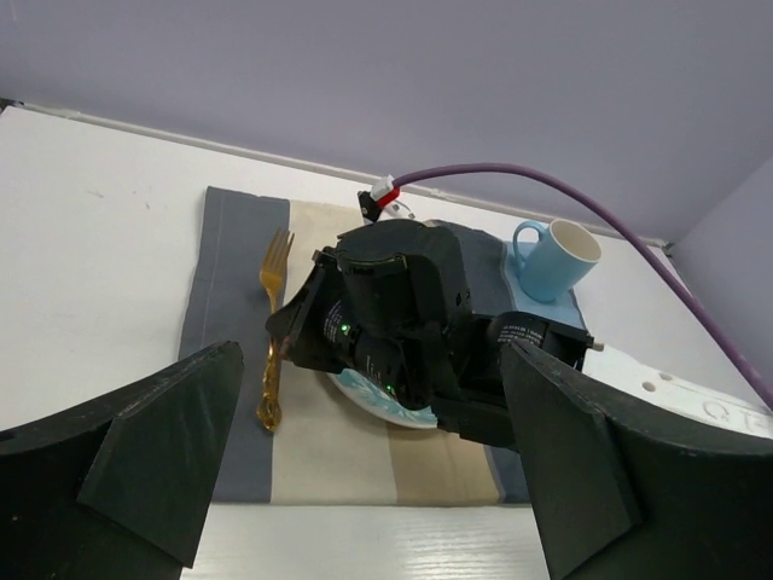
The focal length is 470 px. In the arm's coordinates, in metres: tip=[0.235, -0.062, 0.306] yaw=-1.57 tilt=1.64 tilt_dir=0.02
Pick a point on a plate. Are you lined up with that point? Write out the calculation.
Plate: at (366, 395)
Going straight down, the gripper lands at: (252, 574)
Offset right in the image: about 0.082 m
Offset up in the image: about 0.163 m
Image right, in the arm's axes = (cos(yaw), sin(yaw)) = (cos(-1.57), sin(-1.57)) = (0.001, -1.000)
Image up, in the arm's axes = (-sin(yaw), cos(yaw)) = (1.000, 0.001)
Move = offset right * image right + offset up * image up = 0.082 * (0.001, -1.000) + 0.163 * (1.000, 0.001) = (0.163, -0.082) m
New position = tip + move = (0.235, -0.062) + (0.163, -0.082) = (0.398, -0.144) m
Length of the move = sqrt(0.163^2 + (-0.082)^2) = 0.182 m
Lined up (within 0.02 m)? 0.182 >= 0.02, so no
